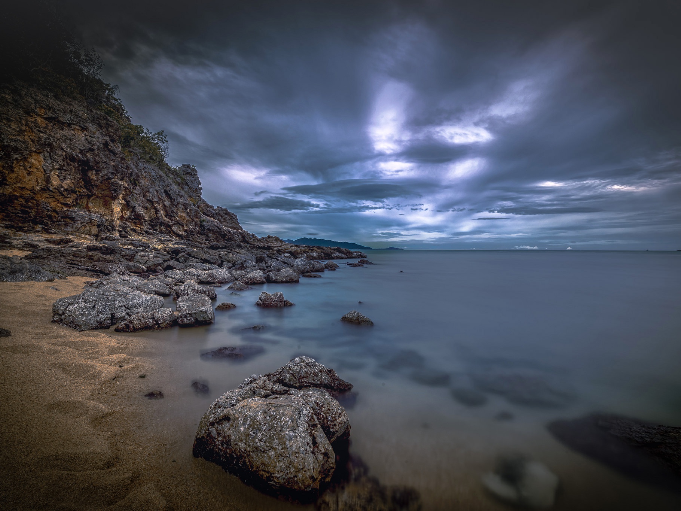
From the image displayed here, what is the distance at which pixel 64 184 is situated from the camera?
16177 mm

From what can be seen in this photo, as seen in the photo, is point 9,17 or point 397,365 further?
point 9,17

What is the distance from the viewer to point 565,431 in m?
3.67

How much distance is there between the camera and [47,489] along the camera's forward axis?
2189 millimetres

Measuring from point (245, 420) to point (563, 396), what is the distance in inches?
216

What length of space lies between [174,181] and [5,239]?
19670 millimetres

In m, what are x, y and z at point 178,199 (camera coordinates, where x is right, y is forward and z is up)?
(-15.89, 26.43, 5.53)

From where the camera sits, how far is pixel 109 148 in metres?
19.5

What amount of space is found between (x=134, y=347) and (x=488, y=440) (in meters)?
6.50

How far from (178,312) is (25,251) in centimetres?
1154

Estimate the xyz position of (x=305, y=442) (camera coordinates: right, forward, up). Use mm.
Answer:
(-343, 2605, -1865)

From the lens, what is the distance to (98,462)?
2.58 m

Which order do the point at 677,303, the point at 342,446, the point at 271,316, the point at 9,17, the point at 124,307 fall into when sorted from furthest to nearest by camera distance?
1. the point at 9,17
2. the point at 677,303
3. the point at 271,316
4. the point at 124,307
5. the point at 342,446

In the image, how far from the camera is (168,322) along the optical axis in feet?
22.0

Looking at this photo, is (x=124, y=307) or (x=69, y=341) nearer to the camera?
(x=69, y=341)

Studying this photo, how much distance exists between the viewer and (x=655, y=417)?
13.1 feet

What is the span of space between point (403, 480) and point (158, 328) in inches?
251

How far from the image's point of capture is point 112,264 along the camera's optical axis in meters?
13.2

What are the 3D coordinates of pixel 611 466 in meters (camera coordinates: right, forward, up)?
(3.36, 3.03, -2.60)

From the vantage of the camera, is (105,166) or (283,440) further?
(105,166)

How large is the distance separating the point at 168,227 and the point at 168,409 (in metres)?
24.7

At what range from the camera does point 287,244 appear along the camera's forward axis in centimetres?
4187

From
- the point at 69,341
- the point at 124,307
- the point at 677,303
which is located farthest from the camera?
the point at 677,303
